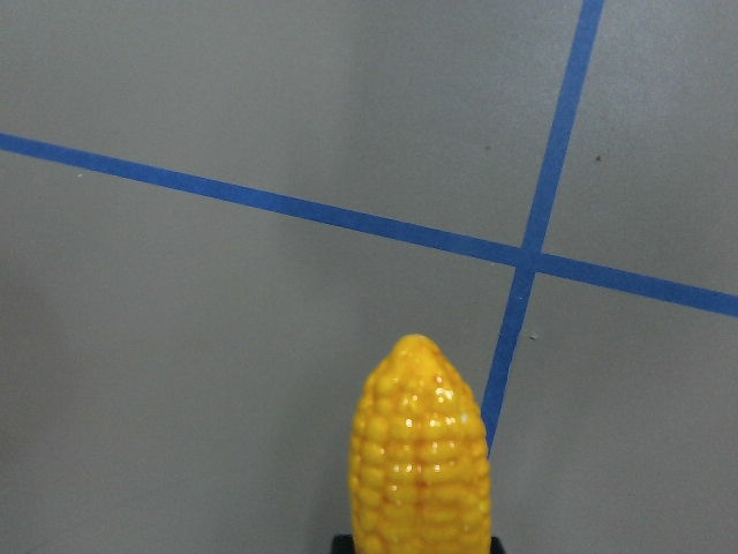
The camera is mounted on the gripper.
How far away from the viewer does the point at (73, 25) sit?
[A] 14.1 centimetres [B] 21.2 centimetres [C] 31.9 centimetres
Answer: [C] 31.9 centimetres
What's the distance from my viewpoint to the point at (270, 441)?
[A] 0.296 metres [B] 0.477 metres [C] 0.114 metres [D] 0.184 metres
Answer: [A] 0.296 metres
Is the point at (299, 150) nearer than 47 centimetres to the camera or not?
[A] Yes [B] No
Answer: [A] Yes
